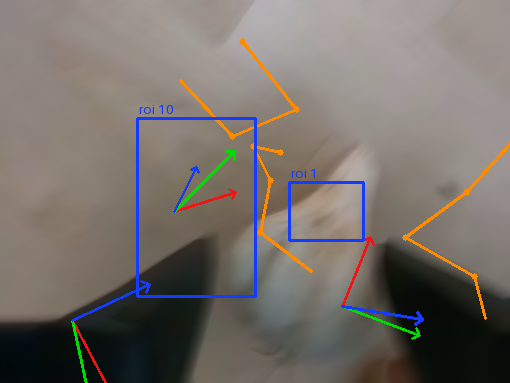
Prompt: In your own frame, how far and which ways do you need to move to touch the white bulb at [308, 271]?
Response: 0.002 m to the right, 0.002 m down and 0.008 m back, gripper frame.

